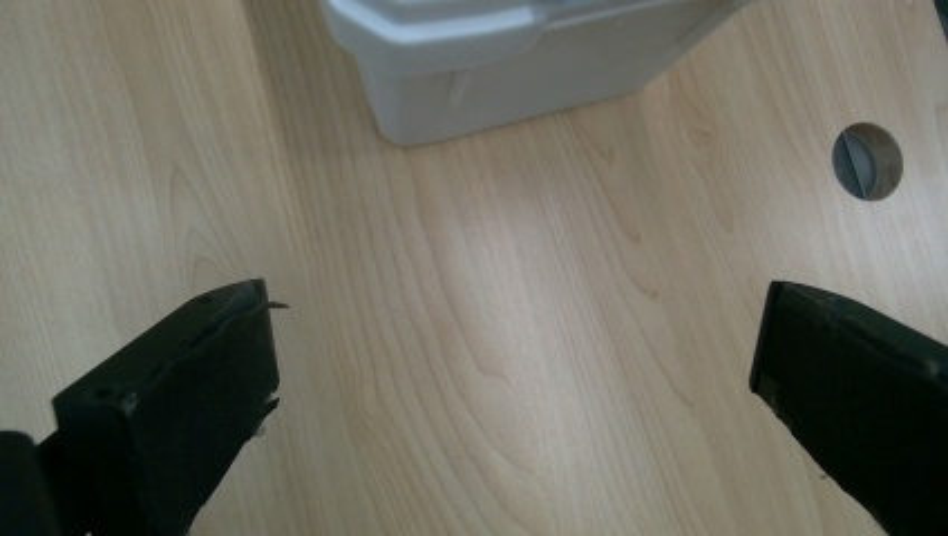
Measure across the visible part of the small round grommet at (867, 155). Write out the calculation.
Actual size ≈ 4.8 cm
Endpoints: (867, 123), (867, 199)
Apparent size = 199 - 123 = 76 px
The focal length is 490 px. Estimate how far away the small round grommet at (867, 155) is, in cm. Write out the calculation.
Distance from the camera = focal length * actual size / apparent size = 490 * 4.8 / 76 = 30.9 cm
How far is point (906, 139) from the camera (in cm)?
30.5
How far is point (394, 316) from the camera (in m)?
0.252
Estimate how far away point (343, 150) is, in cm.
25.4
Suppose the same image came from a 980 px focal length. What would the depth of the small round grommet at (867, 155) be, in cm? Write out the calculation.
Distance from the camera = focal length * actual size / apparent size = 980 * 4.8 / 76 = 61.9 cm
